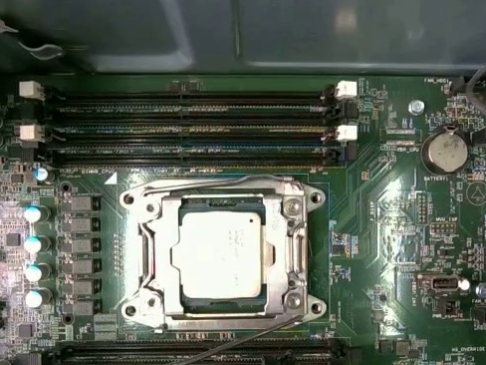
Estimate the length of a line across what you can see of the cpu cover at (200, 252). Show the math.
Actual size: about 8.3 cm
Opposite edges: (139, 252), (307, 252)
Size in pixels = 307 - 139 = 168 px
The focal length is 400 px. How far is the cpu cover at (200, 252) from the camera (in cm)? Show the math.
Distance = focal length * actual size / size in pixels = 400 * 8.3 / 168 = 19.8 cm
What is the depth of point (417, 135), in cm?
20.2
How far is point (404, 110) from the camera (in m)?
0.201
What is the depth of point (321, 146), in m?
0.198
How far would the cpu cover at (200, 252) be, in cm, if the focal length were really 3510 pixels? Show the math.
Distance = focal length * actual size / size in pixels = 3510 * 8.3 / 168 = 173.4 cm
